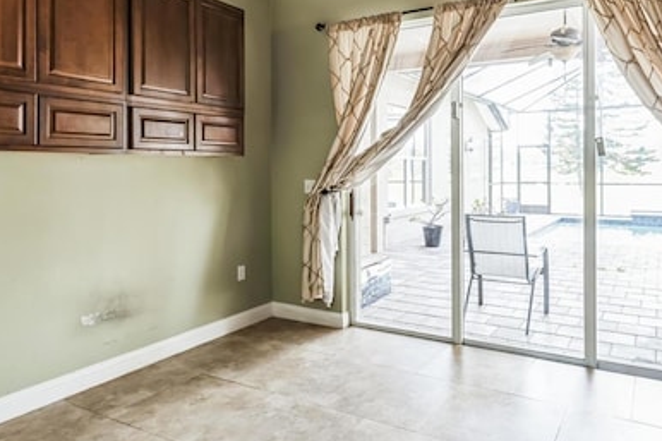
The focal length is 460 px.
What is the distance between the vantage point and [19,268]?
9.19ft

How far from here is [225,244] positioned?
3.90m

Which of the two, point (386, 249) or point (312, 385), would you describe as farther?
point (386, 249)

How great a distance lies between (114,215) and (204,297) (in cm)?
96

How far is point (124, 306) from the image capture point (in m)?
3.29

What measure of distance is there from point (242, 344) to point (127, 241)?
1.11 m

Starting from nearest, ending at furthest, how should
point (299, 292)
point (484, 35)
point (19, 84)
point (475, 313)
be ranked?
point (19, 84) < point (484, 35) < point (475, 313) < point (299, 292)

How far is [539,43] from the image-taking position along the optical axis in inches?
115

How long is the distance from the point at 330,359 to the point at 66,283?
1.65m

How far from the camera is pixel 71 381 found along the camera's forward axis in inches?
120

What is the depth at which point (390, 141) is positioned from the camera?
3.39 m

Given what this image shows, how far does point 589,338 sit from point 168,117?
3045 mm

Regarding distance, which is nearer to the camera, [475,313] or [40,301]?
[40,301]

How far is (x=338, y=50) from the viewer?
11.8 ft

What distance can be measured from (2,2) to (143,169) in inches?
46.9

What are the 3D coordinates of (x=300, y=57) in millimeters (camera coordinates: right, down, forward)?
(-231, -1394, 3926)

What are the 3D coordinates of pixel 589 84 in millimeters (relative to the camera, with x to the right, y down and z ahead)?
(1658, -868, 2693)

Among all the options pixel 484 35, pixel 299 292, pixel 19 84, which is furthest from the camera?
pixel 299 292

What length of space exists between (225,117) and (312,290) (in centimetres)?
148

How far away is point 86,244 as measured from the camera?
3061 millimetres

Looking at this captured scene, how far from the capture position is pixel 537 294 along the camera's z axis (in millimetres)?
3258

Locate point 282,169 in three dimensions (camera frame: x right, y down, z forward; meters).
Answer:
(-0.39, -0.46, 4.13)

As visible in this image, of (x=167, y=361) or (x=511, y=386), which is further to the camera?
(x=167, y=361)
